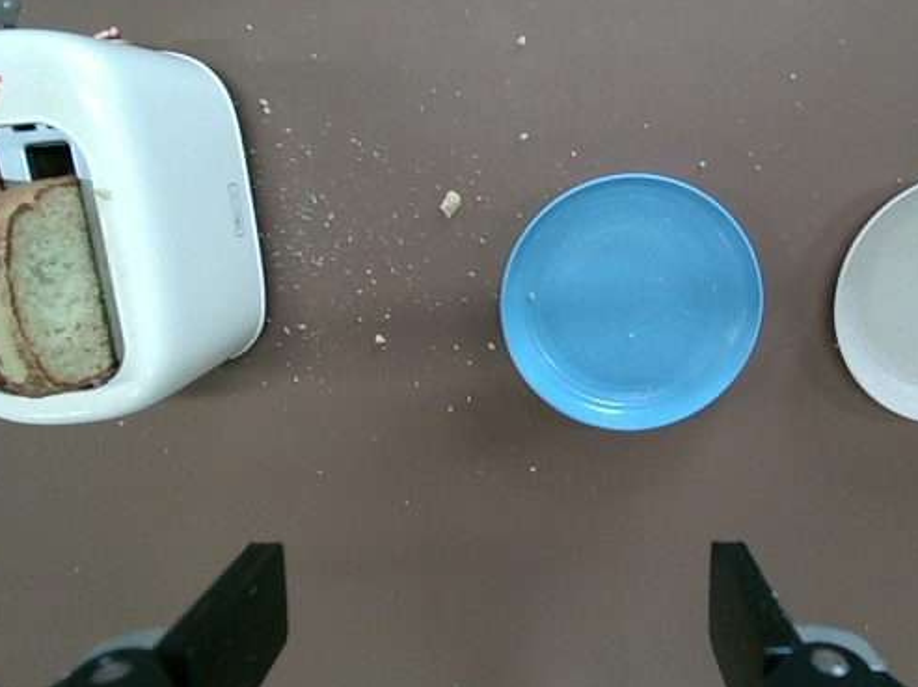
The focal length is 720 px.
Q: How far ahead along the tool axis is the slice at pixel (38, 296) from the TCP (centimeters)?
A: 19.1 centimeters.
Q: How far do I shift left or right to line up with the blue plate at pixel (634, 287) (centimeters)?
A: 7.7 centimeters right.
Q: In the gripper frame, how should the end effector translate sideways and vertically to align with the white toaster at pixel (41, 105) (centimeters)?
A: 25.8 centimeters left / 13.9 centimeters up.
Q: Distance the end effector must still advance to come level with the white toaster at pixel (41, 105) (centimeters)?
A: 22.8 centimeters.
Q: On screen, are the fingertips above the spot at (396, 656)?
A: Yes.
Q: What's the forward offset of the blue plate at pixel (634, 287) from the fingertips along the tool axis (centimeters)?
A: 39.7 centimeters.
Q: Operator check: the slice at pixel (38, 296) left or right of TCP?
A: Left.
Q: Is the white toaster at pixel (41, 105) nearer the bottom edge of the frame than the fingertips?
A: No.
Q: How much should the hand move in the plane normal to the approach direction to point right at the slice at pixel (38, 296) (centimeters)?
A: 24.0 centimeters left / 4.0 centimeters up.
